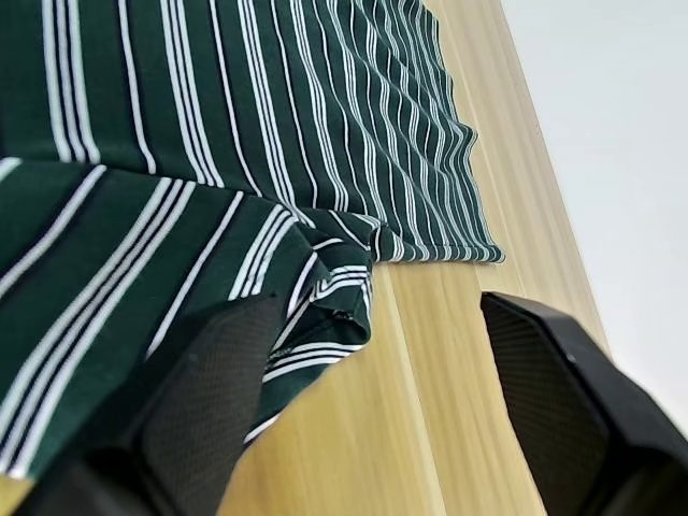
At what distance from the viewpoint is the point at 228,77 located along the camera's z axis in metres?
0.15

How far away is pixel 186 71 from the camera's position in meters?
0.14

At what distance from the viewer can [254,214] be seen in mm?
129

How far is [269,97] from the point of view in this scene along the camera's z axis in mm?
170

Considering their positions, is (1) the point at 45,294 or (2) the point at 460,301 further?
(2) the point at 460,301

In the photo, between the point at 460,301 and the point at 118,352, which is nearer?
the point at 118,352

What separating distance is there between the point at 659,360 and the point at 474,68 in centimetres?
60.6

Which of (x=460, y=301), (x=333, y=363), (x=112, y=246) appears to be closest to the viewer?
(x=112, y=246)

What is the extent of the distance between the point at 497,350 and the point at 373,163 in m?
0.17

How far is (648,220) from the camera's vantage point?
1.922 feet

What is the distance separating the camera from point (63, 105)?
0.10m

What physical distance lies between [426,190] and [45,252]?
0.25 meters

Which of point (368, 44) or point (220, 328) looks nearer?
point (220, 328)

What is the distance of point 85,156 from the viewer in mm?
101

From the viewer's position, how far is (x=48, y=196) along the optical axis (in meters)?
0.09

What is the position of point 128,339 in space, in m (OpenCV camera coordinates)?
(-0.065, 0.018, 0.095)

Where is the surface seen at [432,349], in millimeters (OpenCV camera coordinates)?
(56, 51, 224)

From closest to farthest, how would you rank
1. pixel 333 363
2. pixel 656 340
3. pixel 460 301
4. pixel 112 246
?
pixel 112 246 < pixel 333 363 < pixel 460 301 < pixel 656 340

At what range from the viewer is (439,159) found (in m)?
0.33

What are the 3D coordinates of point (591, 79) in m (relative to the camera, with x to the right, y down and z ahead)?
(0.462, -0.380, 0.623)

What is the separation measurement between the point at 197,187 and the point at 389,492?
0.16m

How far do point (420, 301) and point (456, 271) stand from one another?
0.07 metres

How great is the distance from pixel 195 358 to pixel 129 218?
0.07 metres
